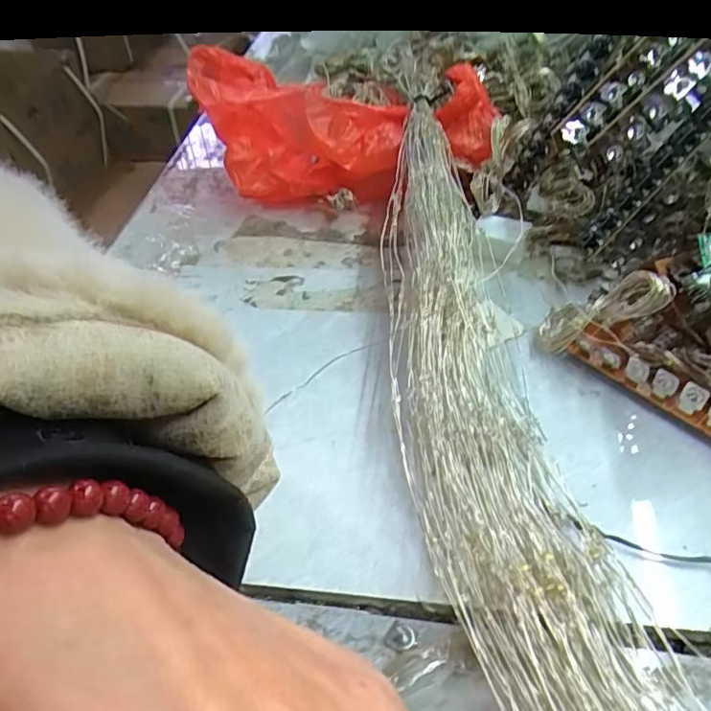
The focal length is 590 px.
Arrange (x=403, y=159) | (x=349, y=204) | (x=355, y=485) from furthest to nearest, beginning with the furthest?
1. (x=349, y=204)
2. (x=403, y=159)
3. (x=355, y=485)

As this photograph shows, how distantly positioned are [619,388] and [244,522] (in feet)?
0.48

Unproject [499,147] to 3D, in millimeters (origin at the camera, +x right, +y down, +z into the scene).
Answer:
(67, -97, 276)

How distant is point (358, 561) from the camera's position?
18.0 centimetres

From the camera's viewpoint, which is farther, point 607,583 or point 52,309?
point 607,583

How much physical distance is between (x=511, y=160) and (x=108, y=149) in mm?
2056

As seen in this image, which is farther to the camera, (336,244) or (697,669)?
(336,244)

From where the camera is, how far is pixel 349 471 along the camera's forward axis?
203mm

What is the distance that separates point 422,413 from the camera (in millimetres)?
189

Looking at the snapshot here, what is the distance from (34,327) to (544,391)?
0.17m

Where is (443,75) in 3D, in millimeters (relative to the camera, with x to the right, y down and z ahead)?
(42, -135, 287)

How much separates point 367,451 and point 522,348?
0.07m

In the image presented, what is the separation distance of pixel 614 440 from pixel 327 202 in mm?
181

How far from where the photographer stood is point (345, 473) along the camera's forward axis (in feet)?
0.66

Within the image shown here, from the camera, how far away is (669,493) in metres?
0.19

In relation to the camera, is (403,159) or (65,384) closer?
(65,384)

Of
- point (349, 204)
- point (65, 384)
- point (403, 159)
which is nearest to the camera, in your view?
point (65, 384)

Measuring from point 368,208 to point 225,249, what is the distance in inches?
3.00

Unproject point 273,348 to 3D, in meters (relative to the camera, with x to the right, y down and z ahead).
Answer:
(-0.034, -0.003, 0.247)

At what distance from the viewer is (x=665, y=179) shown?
211 millimetres

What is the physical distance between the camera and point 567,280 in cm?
25.9

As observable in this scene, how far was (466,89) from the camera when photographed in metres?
0.28

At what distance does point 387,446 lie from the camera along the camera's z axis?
0.21 meters
